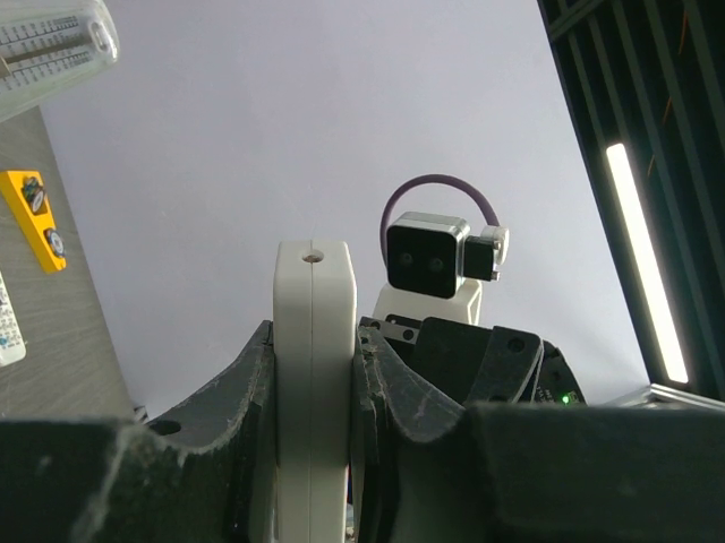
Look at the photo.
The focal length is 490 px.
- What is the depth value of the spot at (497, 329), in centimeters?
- I'd estimate 23.5 centimeters.
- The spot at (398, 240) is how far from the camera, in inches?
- It's about 10.8 inches away.
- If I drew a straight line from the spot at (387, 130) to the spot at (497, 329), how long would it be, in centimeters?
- About 71.5 centimeters.
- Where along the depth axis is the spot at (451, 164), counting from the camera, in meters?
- 0.915 meters.
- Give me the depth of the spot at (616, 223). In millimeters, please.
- Somewhere near 2487 millimeters.
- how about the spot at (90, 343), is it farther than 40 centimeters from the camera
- Yes.
